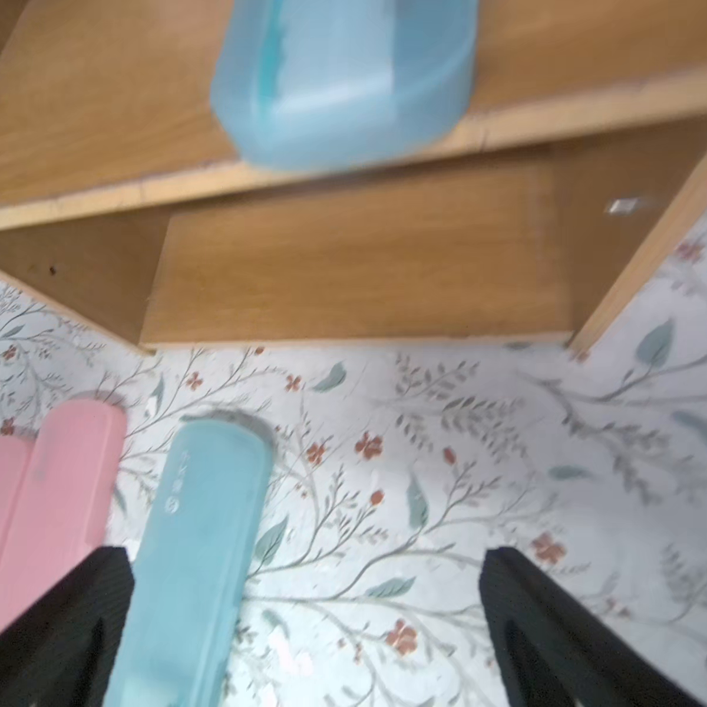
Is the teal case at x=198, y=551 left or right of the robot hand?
left
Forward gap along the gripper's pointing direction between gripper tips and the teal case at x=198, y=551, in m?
approximately 0.111 meters
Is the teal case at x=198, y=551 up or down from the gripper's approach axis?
down
